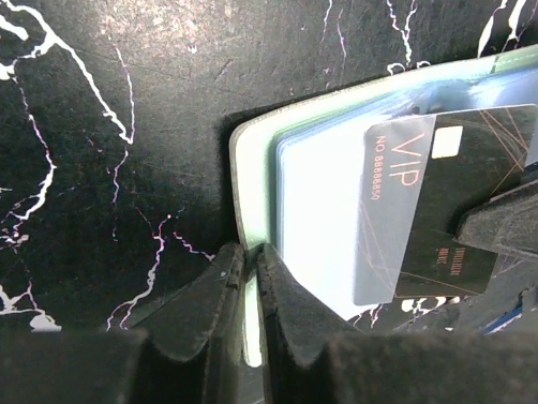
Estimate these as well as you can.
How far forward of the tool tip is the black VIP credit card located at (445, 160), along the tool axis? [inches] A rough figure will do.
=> Approximately 1 in.
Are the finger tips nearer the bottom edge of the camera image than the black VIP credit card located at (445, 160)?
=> Yes.
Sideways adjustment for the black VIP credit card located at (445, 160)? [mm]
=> Right by 65 mm.
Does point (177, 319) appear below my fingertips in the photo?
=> Yes.
